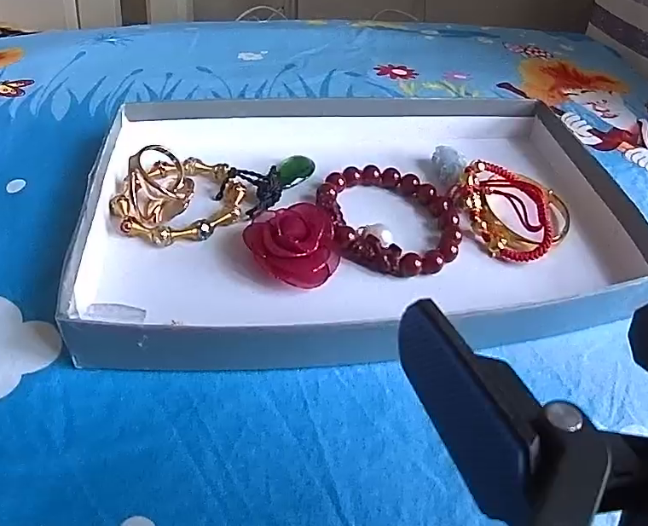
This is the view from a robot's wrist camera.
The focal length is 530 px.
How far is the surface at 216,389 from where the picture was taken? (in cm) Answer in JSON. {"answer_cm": 20.6}
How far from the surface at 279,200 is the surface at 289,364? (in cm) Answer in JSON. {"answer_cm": 10.8}
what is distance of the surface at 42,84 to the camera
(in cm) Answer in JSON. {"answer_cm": 36.4}
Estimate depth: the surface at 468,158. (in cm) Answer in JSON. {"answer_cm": 33.8}
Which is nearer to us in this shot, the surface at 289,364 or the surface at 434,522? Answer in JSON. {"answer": "surface at 434,522"}
